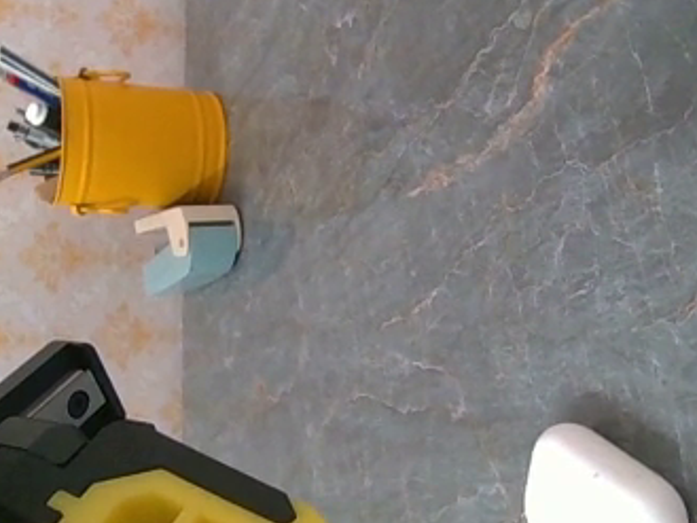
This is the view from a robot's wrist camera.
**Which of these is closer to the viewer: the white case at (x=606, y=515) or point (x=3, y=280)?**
white case at (x=606, y=515)

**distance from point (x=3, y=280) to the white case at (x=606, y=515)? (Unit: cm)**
59.4

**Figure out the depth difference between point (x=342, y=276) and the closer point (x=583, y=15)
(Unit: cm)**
15.9

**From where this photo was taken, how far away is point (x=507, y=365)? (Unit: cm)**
32.5

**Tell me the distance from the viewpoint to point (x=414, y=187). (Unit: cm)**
38.5

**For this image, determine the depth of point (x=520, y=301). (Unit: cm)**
31.9

